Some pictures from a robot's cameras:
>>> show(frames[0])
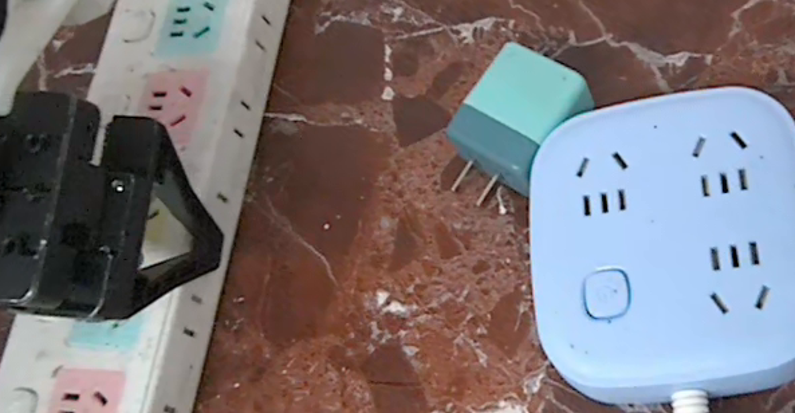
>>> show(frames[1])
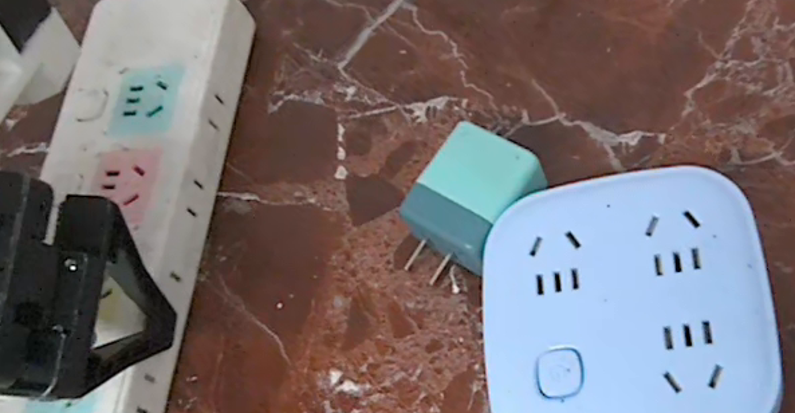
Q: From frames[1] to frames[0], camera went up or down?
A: Down
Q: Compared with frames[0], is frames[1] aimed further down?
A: No
